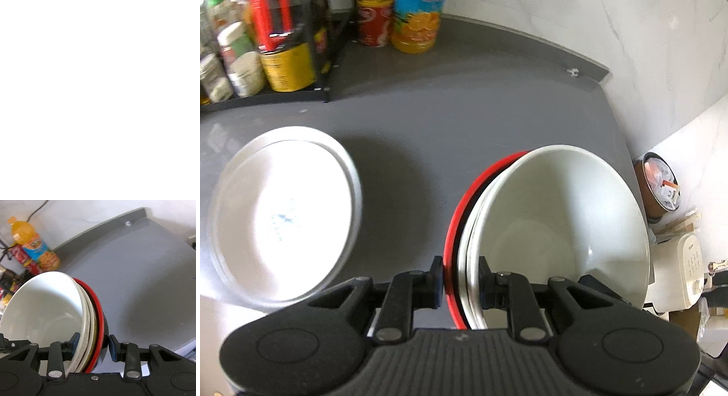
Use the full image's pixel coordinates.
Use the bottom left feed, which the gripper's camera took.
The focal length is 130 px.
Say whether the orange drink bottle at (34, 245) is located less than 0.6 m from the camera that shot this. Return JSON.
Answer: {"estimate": true}
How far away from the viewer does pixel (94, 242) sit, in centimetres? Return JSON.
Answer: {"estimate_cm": 51.9}
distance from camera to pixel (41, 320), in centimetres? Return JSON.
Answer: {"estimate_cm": 19.0}
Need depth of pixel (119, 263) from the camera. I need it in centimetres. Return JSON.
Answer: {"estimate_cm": 37.9}
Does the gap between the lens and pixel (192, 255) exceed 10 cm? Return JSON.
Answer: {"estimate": true}
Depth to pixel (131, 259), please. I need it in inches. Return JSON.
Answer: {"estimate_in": 14.5}
